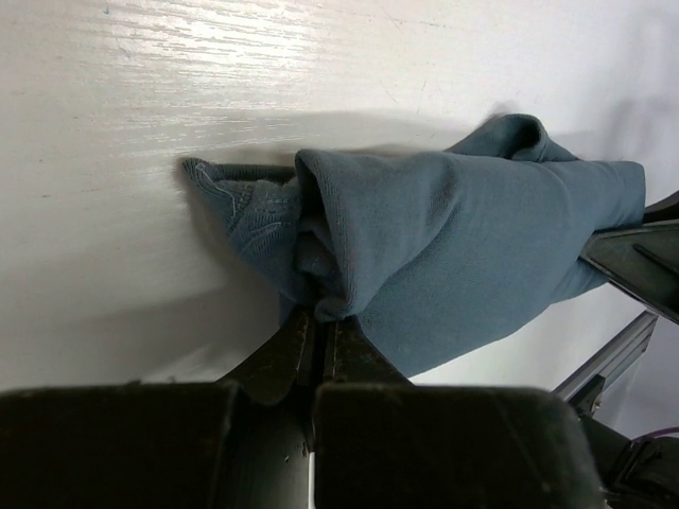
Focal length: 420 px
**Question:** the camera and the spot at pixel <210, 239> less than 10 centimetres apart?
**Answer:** No.

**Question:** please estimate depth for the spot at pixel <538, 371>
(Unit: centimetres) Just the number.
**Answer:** 38.2

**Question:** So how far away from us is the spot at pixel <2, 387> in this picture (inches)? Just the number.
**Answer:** 4.2

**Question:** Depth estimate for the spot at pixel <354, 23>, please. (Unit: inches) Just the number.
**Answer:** 5.5

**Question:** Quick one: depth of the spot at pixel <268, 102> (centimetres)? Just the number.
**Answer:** 12.9

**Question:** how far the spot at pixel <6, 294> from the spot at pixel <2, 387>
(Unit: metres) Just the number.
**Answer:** 0.026

